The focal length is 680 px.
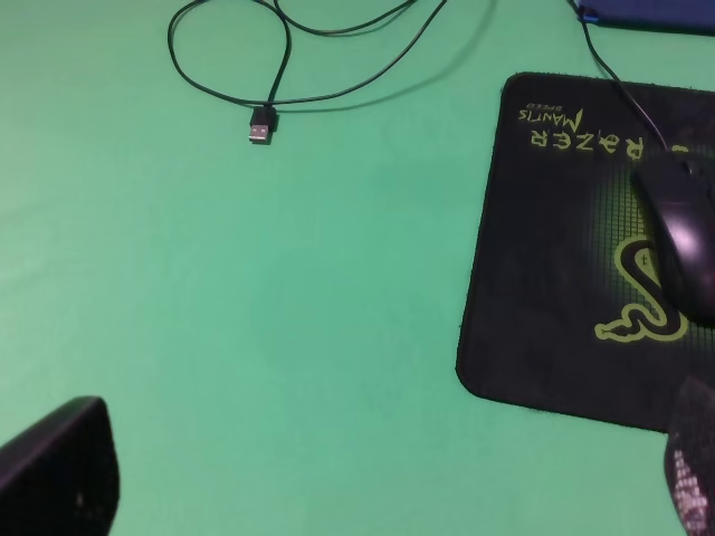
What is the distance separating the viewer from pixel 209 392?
0.371 meters

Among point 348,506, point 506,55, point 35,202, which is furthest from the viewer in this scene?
point 506,55

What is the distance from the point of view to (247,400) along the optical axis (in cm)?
36.7

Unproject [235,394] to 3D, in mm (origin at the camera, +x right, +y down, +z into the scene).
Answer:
(-70, 67, 370)

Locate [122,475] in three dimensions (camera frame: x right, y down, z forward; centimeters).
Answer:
(-12.3, 10.4, 35.0)

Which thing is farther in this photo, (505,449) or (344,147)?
(344,147)

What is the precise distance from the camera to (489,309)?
38.5cm

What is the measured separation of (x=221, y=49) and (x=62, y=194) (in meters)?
0.162

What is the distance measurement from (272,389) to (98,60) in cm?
30.4

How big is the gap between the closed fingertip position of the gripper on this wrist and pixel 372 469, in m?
0.232

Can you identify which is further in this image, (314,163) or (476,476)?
(314,163)

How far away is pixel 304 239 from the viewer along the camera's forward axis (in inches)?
16.57

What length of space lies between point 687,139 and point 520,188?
118 millimetres

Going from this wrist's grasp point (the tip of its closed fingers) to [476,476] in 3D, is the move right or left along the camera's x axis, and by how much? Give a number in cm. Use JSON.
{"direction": "right", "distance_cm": 5.3}

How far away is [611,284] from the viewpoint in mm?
389

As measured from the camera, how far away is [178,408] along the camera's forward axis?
36.8cm

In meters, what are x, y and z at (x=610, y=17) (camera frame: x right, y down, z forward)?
(0.181, -0.186, 0.501)

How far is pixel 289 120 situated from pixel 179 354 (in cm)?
18.5

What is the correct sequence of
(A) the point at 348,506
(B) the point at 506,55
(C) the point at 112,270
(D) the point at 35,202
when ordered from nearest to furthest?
(A) the point at 348,506, (C) the point at 112,270, (D) the point at 35,202, (B) the point at 506,55

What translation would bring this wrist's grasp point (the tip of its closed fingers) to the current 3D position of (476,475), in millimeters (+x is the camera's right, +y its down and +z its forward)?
(53, 72, 217)

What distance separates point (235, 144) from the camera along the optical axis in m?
0.464

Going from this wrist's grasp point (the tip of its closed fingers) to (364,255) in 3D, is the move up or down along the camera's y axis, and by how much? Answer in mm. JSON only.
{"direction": "up", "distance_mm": 40}

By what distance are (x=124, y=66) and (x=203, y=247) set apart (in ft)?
0.598

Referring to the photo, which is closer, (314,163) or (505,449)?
(505,449)

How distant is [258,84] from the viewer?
0.494 metres

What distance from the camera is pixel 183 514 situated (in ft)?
1.109

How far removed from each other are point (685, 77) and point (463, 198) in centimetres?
19.0
